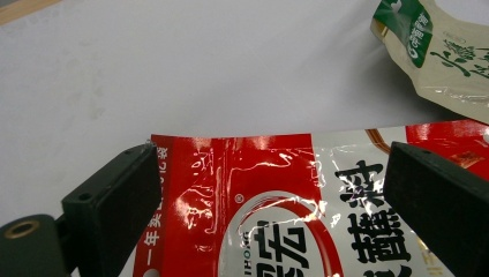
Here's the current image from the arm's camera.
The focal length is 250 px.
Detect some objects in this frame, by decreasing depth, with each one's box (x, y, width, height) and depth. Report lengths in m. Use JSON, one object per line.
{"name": "beige and green pouch", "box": [371, 0, 118, 123], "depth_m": 0.179}
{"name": "red and white packet", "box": [134, 120, 355, 157], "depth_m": 0.143}

